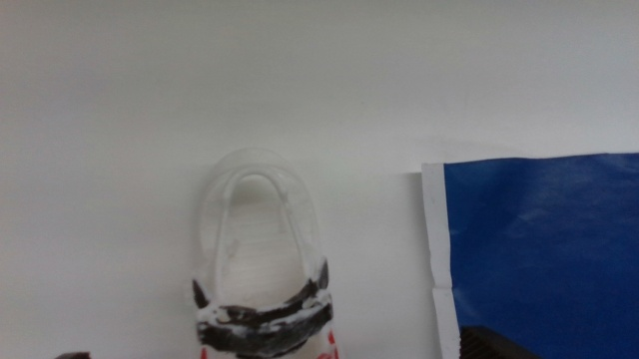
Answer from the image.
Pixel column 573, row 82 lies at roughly 19.1 cm from the camera.
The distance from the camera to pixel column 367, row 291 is 17.5 cm.
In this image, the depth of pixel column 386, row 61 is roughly 19.3 cm.
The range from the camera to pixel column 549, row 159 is 18.2 cm.
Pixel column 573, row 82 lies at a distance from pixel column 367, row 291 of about 12.3 cm.
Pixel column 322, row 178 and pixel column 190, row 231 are 5.6 cm apart.
